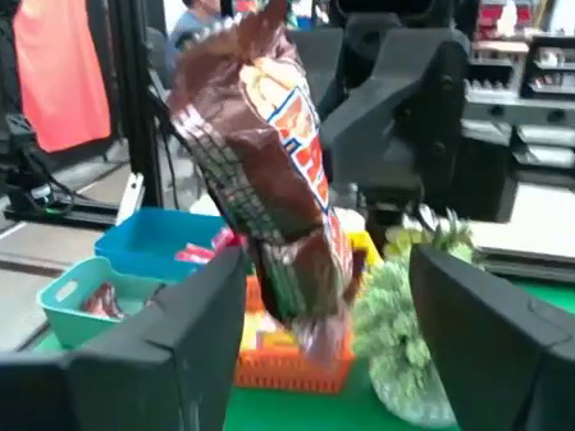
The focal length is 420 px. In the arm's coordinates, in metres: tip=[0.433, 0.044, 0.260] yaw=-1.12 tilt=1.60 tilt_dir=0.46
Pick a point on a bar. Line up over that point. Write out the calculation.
Bar: pixel (267, 163)
Spot straight below the gripper: (325, 268)
Offset right in the picture ≈ -0.016 m
Offset up in the picture ≈ -0.009 m (as if seen from straight overhead; perspective puts the point's pixel above the landing spot)
Picture right, in the arm's axes = (cos(yaw), sin(yaw)) = (cos(-1.12), sin(-1.12)) = (0.436, -0.900)
Picture up, in the arm's axes = (-sin(yaw), cos(yaw)) = (0.900, 0.436)
Move = offset right × picture right + offset up × picture up = -0.016 × (0.436, -0.900) + (-0.009) × (0.900, 0.436) = (-0.015, 0.010) m
Target = tip + move = (0.433, 0.044) + (-0.015, 0.010) = (0.418, 0.054) m
Distance to move = √((-0.015)² + 0.010²) = 0.018 m
Already lined up (within 0.02 m)? 0.018 < 0.02, so yes
